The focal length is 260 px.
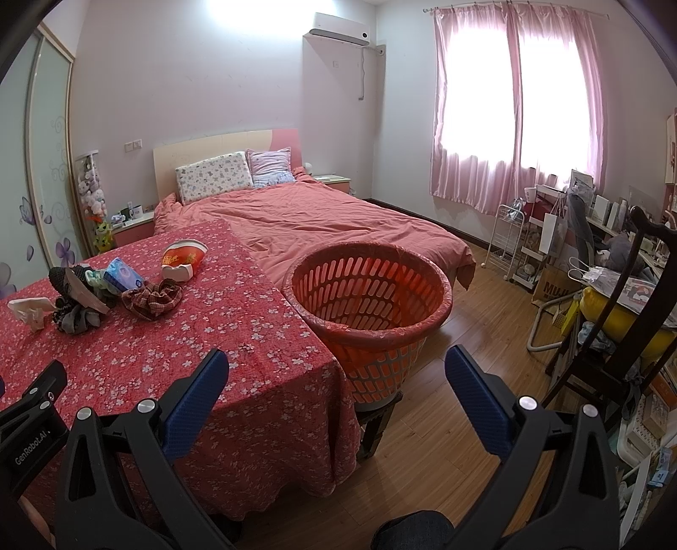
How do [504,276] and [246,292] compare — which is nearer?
[246,292]

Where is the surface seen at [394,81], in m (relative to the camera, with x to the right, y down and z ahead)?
(0.648, -2.314, 2.429)

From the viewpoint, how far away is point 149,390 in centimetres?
19.8

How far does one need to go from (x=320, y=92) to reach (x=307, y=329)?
2.904 meters

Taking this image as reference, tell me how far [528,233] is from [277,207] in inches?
73.20

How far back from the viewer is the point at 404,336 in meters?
0.301

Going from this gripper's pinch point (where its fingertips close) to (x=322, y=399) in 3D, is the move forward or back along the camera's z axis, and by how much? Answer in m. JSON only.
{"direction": "forward", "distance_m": 0.134}

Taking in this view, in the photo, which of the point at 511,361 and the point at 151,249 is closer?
the point at 151,249

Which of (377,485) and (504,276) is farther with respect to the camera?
(504,276)

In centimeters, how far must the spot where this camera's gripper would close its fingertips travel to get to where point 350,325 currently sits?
46.8

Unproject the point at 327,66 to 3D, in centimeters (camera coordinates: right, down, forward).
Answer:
(-14.1, -233.0, 221.9)

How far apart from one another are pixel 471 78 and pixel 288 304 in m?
2.648

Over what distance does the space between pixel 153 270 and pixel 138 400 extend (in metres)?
0.297

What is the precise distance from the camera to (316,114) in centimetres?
244.3

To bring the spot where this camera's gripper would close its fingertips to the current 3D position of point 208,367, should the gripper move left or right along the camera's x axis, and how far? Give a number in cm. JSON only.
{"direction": "left", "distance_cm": 5.3}

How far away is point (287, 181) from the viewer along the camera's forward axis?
220.8cm

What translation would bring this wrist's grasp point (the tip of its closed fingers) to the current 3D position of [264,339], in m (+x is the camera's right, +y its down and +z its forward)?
(-0.086, 0.036, 0.150)

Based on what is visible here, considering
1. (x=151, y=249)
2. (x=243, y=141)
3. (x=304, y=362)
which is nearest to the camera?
(x=304, y=362)

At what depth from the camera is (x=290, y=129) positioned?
2.321m

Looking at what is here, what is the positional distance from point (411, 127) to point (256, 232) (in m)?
2.300

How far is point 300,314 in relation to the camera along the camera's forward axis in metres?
0.332

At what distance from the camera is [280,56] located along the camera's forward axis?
74.63 inches

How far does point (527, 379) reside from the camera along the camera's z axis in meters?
0.930

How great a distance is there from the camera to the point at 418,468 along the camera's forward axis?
668mm

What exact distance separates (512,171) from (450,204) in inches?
32.05

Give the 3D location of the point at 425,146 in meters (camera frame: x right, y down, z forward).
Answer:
(0.922, -1.398, 2.469)

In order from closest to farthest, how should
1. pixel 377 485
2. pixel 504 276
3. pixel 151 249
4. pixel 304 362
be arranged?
pixel 304 362, pixel 151 249, pixel 377 485, pixel 504 276
